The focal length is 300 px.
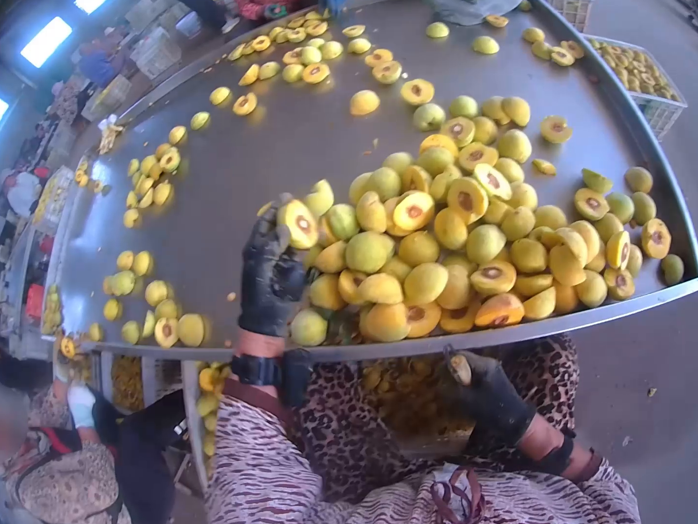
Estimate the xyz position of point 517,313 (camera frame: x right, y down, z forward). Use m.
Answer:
(0.216, 0.066, 0.336)

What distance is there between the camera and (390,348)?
40.1 centimetres

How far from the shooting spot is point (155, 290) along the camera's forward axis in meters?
0.593

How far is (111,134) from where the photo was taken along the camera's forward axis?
3.408ft

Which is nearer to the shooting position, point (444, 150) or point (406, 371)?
point (444, 150)

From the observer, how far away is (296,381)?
13.19 inches

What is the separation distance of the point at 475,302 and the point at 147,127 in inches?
50.41

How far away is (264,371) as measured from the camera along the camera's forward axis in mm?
333

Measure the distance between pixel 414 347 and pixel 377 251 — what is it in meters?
0.146

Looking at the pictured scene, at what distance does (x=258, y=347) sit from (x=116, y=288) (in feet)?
2.013

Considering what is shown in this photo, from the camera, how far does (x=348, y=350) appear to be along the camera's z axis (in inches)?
16.20

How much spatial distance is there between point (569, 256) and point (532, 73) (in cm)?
48.9

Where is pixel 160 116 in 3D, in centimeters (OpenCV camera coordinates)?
(-74.1, -57.8, 90.7)

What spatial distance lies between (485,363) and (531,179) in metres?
0.345

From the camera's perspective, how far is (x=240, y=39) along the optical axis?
83.7 cm

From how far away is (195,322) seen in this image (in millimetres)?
545

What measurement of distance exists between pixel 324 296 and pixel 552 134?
0.512 meters

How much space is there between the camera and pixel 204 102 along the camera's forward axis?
2.675 feet

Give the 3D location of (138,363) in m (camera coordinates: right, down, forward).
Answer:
(-0.730, 0.347, 0.803)
